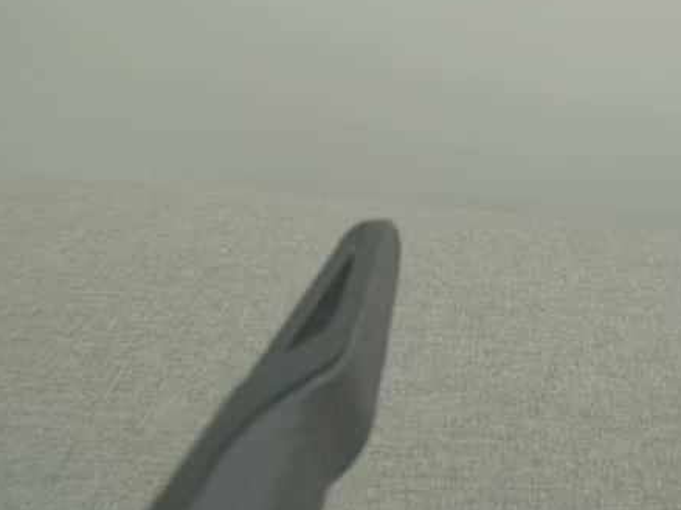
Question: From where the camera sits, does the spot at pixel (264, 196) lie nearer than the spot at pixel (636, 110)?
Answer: Yep.

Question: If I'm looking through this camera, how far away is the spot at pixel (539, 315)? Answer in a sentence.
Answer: From where the picture was taken, the spot at pixel (539, 315) is about 33.3 centimeters away.

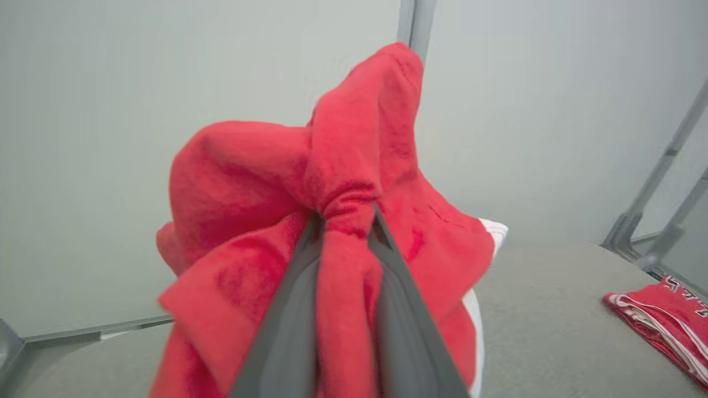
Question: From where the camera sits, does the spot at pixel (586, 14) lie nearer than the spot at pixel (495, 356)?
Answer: Nope.

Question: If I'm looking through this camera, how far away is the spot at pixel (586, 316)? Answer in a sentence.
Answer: From where the picture was taken, the spot at pixel (586, 316) is about 42.5 centimeters away.

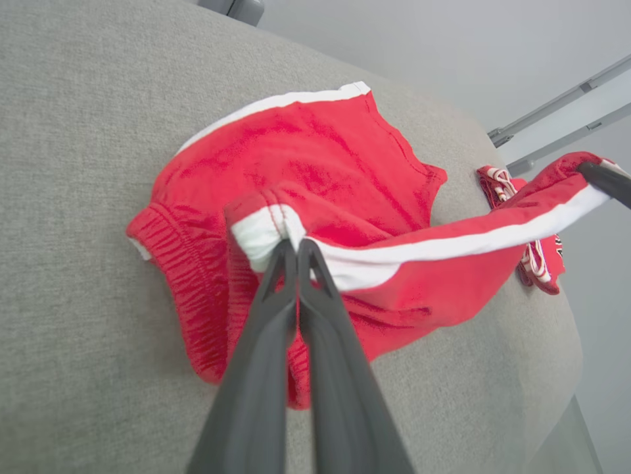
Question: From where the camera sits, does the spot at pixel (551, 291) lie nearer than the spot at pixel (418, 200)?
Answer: Nope.

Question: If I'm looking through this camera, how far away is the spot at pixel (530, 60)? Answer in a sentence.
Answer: From where the picture was taken, the spot at pixel (530, 60) is about 84.4 centimeters away.

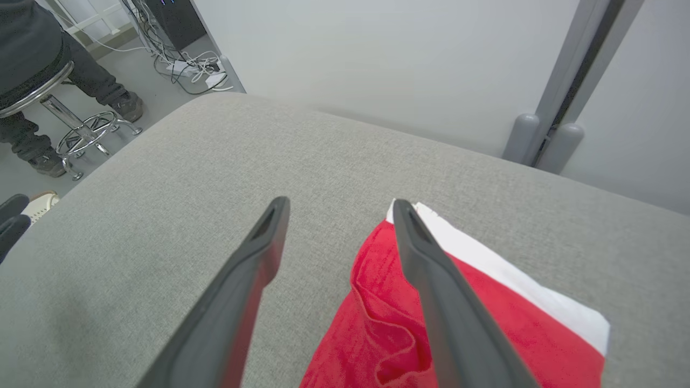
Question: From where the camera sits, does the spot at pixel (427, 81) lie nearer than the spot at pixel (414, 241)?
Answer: Nope.

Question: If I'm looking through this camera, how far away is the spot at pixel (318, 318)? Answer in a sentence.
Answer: From where the picture was taken, the spot at pixel (318, 318) is about 20.7 centimeters away.

